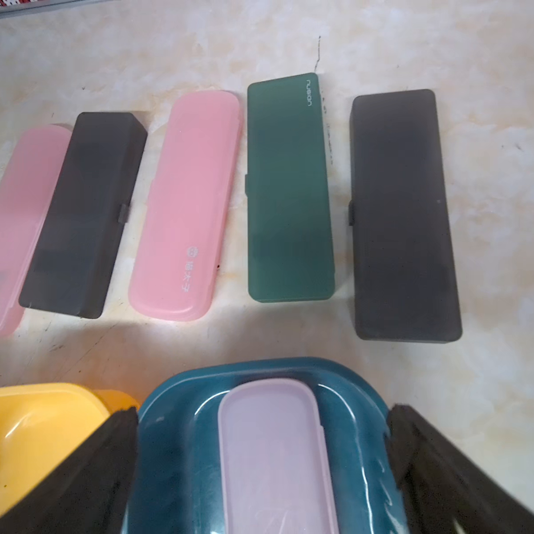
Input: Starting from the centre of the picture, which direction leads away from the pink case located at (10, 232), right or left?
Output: right
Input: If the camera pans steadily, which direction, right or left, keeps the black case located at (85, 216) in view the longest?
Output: left
